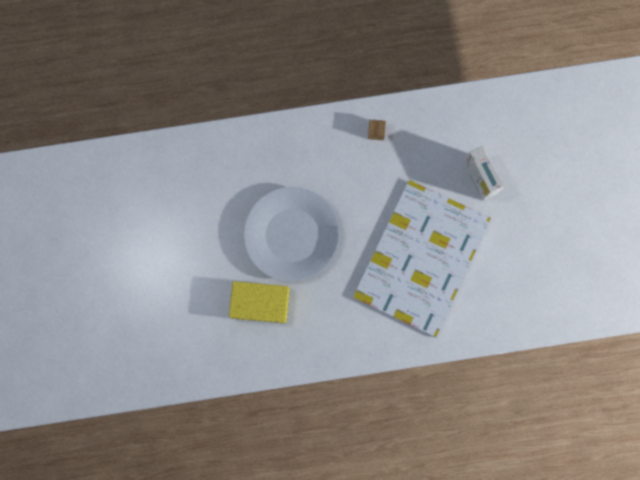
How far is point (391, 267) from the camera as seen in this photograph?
1.385 m

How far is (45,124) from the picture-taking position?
2.130 metres

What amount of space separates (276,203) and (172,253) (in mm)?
214

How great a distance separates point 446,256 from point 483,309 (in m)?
0.117

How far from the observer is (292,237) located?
55.20 inches

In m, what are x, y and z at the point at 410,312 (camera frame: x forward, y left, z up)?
(1.372, -0.164, -0.131)

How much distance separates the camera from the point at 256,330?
138.1 centimetres

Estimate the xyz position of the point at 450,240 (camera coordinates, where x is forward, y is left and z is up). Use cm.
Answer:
(139.1, -23.9, -0.1)

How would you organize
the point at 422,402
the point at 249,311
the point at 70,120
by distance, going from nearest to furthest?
the point at 249,311, the point at 422,402, the point at 70,120

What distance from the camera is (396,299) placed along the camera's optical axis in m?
1.376

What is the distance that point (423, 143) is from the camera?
1429 mm

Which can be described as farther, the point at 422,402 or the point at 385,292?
the point at 422,402

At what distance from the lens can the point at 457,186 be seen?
1.416 m

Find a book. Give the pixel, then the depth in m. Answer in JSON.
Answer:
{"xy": [422, 258], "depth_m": 1.386}

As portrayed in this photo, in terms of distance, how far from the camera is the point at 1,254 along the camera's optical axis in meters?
1.410

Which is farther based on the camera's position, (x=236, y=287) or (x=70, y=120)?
(x=70, y=120)

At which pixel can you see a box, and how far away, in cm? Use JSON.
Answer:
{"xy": [482, 173], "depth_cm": 134.9}

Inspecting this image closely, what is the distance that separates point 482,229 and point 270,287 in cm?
40.2

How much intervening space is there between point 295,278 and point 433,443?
32.85 inches
